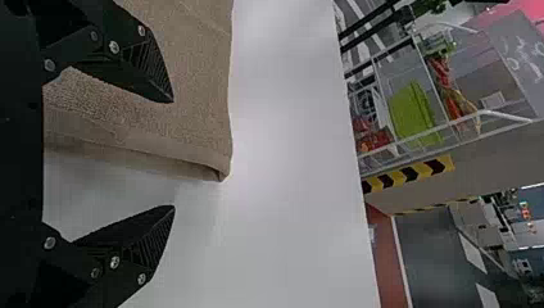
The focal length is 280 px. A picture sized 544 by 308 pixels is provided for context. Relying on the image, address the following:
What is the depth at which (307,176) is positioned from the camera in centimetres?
41.9

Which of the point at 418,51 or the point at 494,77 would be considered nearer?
the point at 418,51

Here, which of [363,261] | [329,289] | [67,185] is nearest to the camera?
[67,185]

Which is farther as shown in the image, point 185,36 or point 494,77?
point 494,77

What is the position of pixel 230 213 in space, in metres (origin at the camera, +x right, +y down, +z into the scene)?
(-0.047, 0.062, 0.282)

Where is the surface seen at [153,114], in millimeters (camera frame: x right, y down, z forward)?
(-109, -34, 246)

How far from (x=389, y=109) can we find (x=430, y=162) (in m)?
0.64

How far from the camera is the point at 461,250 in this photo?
523.2 cm

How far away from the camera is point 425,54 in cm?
172.0

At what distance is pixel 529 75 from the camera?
57.80 inches

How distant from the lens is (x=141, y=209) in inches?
8.55

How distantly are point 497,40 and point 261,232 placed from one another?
2036mm

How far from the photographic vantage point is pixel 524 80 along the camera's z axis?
1473 mm

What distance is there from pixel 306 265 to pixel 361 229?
18.7 centimetres

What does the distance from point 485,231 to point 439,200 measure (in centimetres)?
560.7

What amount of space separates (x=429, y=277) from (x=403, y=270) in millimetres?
836

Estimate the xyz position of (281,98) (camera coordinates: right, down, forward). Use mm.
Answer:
(9, -87, 443)

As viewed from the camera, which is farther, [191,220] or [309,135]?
[309,135]

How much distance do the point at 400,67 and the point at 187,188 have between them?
93.51 inches

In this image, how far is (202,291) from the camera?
0.755ft

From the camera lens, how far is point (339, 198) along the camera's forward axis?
47.0 centimetres

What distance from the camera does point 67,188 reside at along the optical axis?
7.27 inches

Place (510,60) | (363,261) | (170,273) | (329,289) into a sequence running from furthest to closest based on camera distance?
(510,60) → (363,261) → (329,289) → (170,273)
